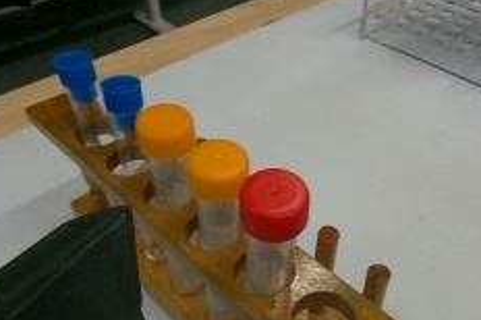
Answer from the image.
Width of the red cap at (276, 198) greater than 0.8 cm? Return a boolean.
true
Camera distance of the red cap at (276, 198)? I need it in centimetres. Number only.
13.6
